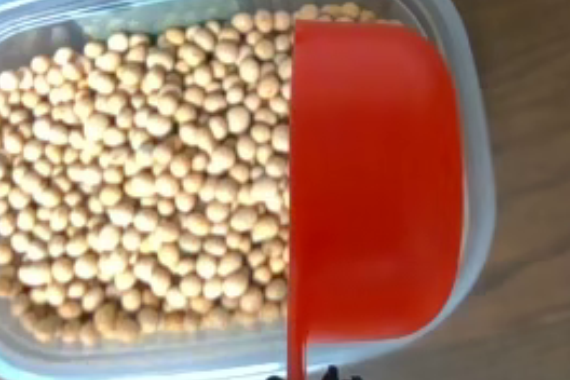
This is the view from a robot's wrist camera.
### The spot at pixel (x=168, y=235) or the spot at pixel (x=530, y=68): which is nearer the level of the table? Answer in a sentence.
It's the spot at pixel (x=530, y=68).

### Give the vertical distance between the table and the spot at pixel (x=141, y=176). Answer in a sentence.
Its height is 2.3 inches.

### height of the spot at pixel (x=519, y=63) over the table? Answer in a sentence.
It's 0.0 inches up.

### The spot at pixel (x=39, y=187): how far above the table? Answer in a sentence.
It's 2.1 inches up.

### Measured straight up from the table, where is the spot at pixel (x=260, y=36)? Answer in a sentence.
It's 2.0 inches up.

